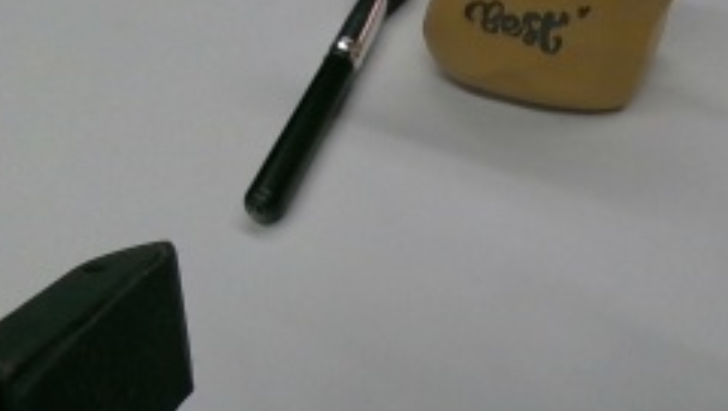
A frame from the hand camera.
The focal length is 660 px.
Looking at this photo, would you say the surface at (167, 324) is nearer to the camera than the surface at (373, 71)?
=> yes
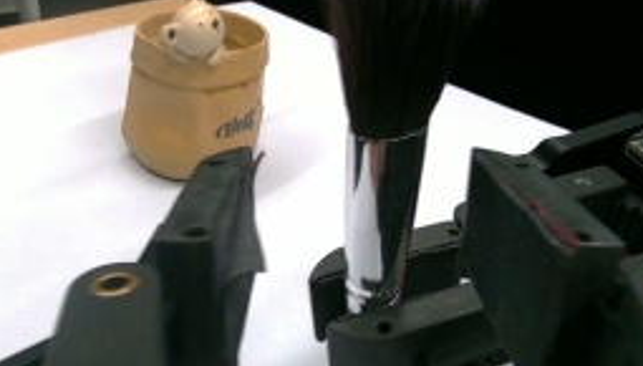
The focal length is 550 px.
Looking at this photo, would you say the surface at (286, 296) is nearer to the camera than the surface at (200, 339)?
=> no
